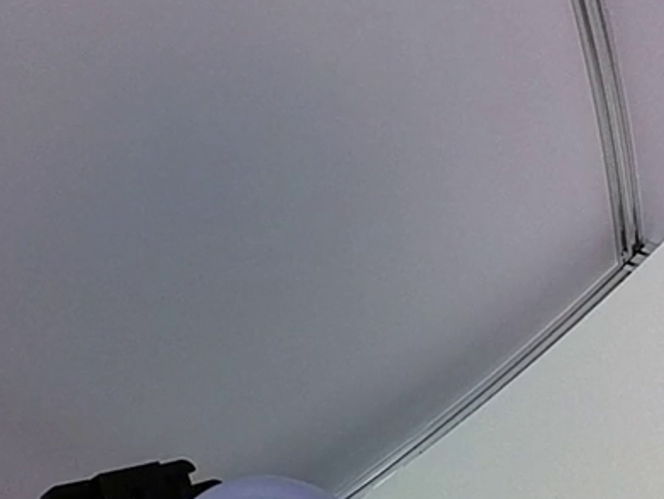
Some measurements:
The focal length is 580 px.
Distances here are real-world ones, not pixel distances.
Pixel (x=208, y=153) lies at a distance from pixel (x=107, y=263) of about 12.0 cm.
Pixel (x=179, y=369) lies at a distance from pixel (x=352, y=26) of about 34.1 cm.
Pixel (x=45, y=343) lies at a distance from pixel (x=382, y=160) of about 34.3 cm.
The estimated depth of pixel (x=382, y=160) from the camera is 54.3 cm.
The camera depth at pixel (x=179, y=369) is 49.2 cm.
